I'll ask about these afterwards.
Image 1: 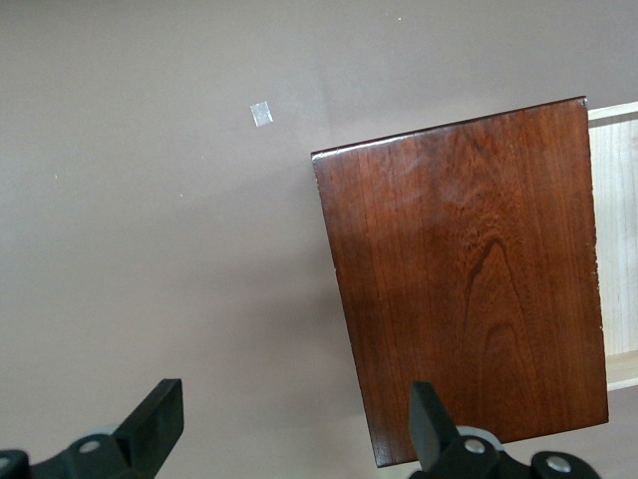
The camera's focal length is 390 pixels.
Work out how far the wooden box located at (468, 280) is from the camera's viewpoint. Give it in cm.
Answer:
37.7 centimetres
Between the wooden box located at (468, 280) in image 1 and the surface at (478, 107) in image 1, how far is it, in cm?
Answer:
29.7 centimetres
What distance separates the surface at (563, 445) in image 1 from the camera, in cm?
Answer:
66.1 centimetres
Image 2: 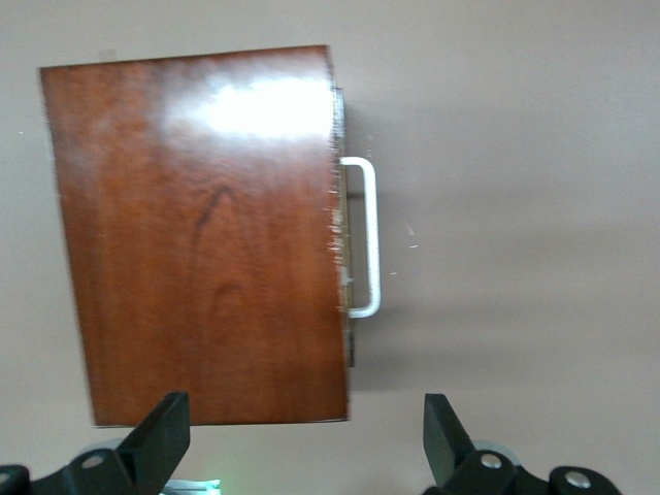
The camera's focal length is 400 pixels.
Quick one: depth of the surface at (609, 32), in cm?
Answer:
51.1 centimetres
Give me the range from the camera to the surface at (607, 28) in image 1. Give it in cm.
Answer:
53.0 centimetres
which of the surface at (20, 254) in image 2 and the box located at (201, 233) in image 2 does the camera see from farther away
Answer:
the surface at (20, 254) in image 2
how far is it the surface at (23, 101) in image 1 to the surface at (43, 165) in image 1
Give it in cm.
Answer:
8.8 centimetres
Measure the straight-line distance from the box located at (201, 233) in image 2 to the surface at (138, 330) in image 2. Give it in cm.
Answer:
11.4 centimetres
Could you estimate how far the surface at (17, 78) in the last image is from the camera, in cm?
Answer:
55.6 centimetres
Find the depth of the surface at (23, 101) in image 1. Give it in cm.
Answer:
53.1 centimetres
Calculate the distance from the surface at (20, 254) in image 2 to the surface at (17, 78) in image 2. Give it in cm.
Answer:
25.0 centimetres
